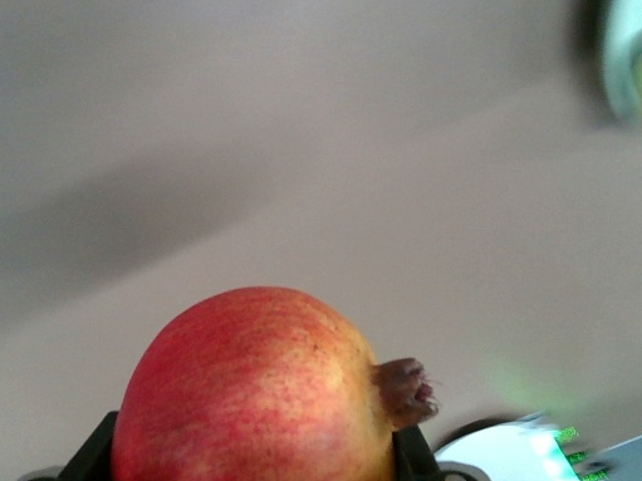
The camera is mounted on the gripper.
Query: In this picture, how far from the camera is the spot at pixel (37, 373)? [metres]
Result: 0.364
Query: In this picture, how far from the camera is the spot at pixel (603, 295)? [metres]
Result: 0.490
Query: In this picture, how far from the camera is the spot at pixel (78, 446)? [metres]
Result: 0.430
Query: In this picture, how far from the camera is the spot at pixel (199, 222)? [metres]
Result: 0.319
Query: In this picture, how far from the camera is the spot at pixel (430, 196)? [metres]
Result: 0.356
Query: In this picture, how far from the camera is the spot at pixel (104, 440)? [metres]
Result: 0.127
